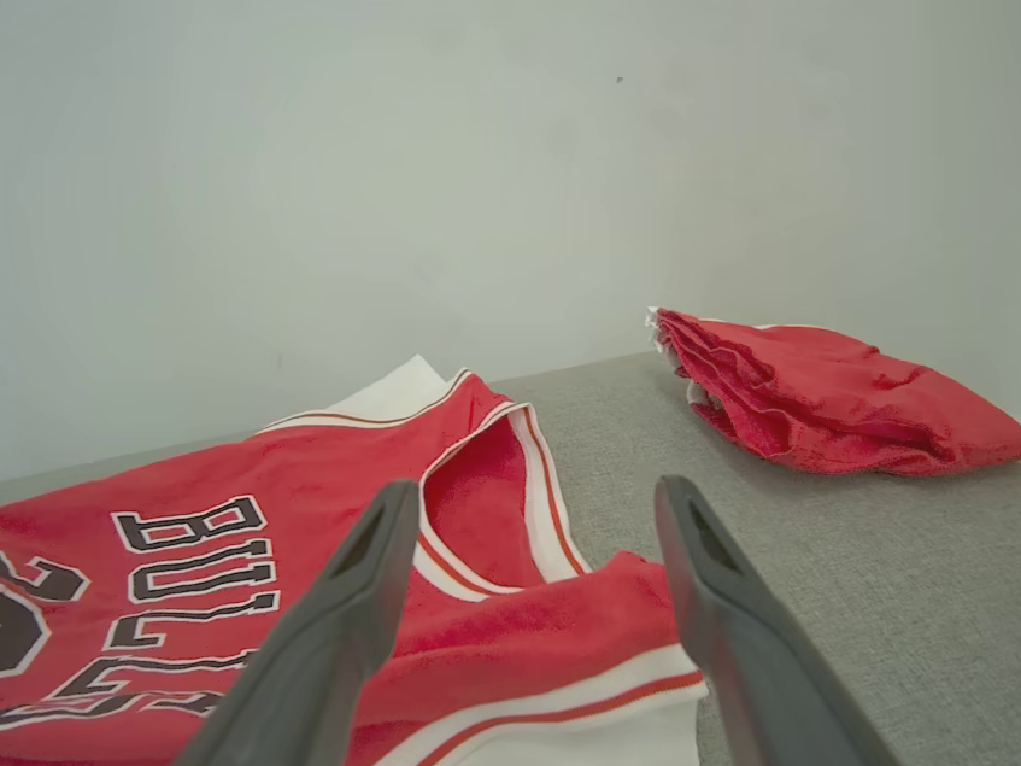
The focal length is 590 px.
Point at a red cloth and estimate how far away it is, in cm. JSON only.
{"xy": [827, 405], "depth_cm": 27.7}
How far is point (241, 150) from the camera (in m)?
0.51
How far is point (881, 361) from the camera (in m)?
0.37
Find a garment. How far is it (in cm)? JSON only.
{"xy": [29, 635], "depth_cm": 21.3}
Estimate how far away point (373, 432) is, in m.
0.35
